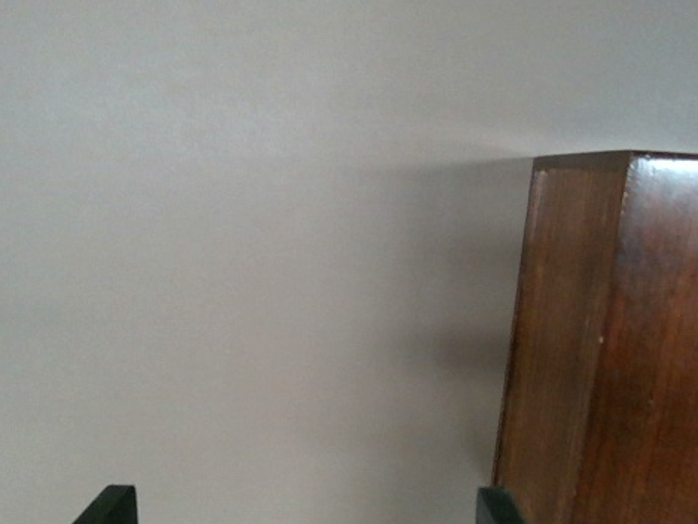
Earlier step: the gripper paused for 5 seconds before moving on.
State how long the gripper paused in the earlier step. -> The gripper paused for 5 seconds.
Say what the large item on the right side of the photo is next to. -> A plain pale wall
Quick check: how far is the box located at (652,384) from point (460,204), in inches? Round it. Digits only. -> 10
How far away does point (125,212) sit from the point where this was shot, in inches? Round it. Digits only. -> 22
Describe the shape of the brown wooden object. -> It is boxy, with flat sides and straight edges.
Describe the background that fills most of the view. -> A plain, light grey-beige surface
